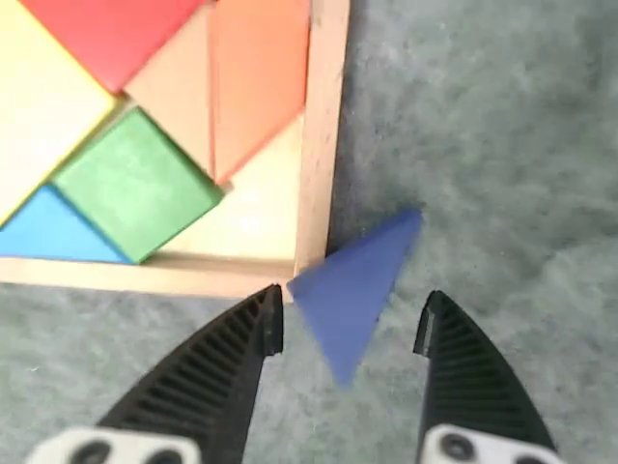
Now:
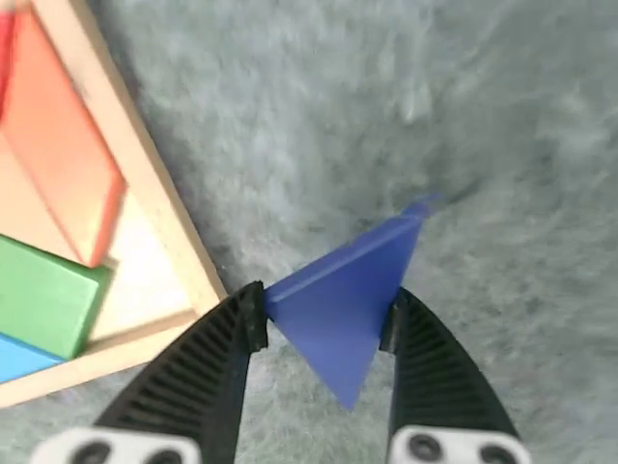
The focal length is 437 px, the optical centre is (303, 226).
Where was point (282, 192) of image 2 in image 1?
[453, 179]
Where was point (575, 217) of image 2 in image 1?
out of view
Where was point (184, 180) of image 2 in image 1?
[363, 136]
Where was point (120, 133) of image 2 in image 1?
[336, 69]
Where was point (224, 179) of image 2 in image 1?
[402, 148]
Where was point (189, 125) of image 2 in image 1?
[394, 82]
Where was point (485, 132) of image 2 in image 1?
out of view
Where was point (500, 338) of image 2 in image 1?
[583, 372]
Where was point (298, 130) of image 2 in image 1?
[499, 124]
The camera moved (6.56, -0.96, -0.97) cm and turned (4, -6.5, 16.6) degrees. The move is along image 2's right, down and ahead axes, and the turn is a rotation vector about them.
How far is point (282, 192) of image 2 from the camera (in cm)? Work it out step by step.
Match in image 1: (453, 179)
Lens distortion: small
With the camera's turn undone = (453, 179) rotated by (-4, 6.5, -16.6) degrees = (492, 158)
Parallax in x = 492 − 282 = 210 px
Pixels from centre = 492 − 303 = 189 px
Depth = (focal length × move right − pixels from centre × move ahead) / parallax = (437 × 6.56 − 189 × (-0.97)) / 210 = (2866.72 − (-183.33)) / 210 = 3050.05 / 210 = 14.5 cm
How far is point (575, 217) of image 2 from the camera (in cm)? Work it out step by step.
Match in image 1: out of view, so can't triangulate
Depth ≈ 14.3 cm
